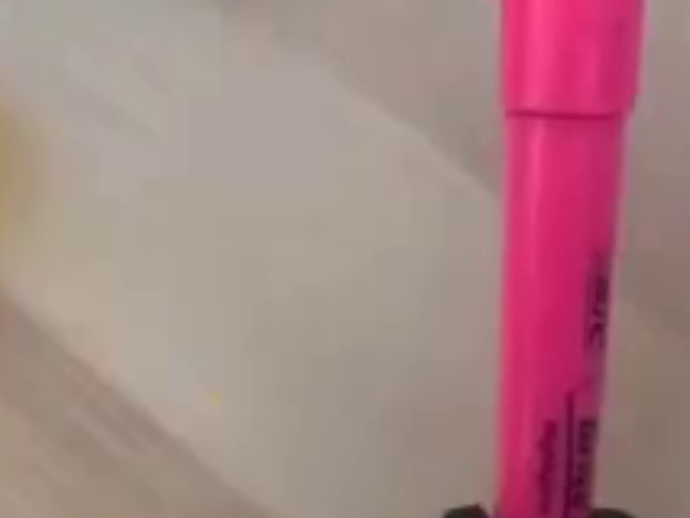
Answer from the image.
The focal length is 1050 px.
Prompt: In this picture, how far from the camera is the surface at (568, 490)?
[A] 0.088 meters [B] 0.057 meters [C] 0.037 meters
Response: [A]

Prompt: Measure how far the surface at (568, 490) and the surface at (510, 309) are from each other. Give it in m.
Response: 0.017 meters

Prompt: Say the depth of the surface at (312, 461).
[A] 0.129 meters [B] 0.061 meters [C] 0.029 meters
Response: [A]

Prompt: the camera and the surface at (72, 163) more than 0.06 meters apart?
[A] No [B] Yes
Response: [B]

